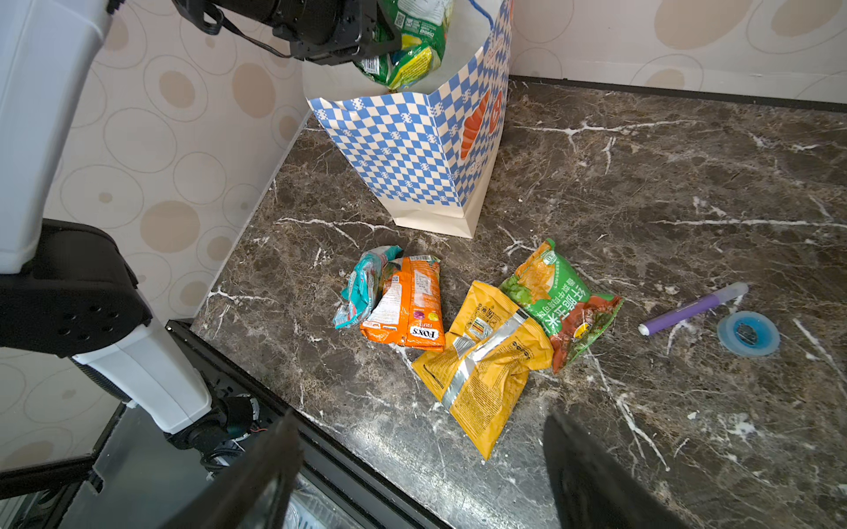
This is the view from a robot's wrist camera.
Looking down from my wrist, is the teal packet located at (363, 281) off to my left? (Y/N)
Y.
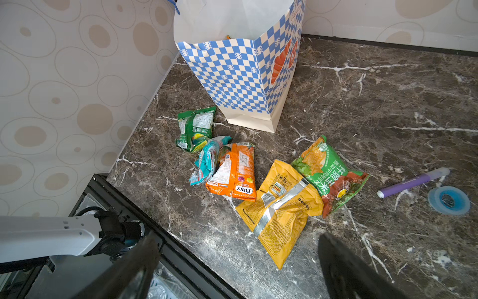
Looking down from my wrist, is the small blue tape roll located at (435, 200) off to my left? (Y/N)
N.
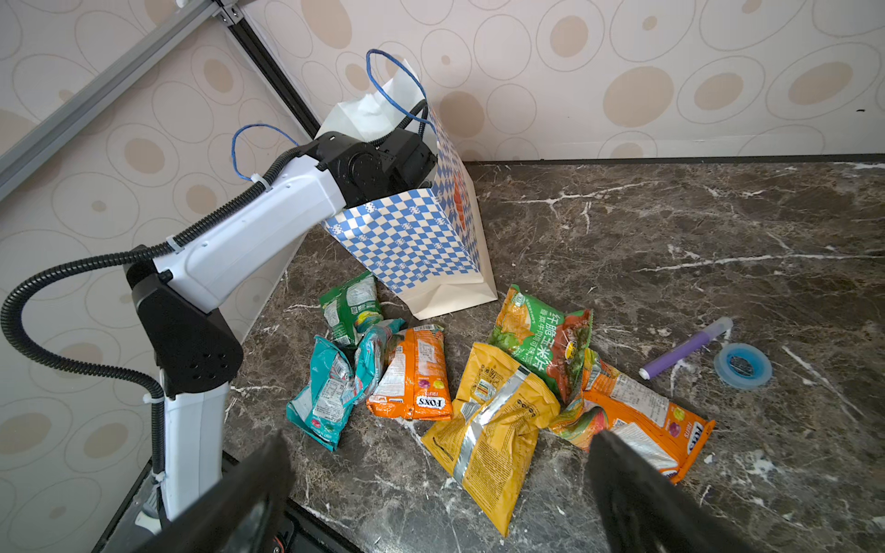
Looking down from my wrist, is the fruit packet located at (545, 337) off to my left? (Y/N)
N.
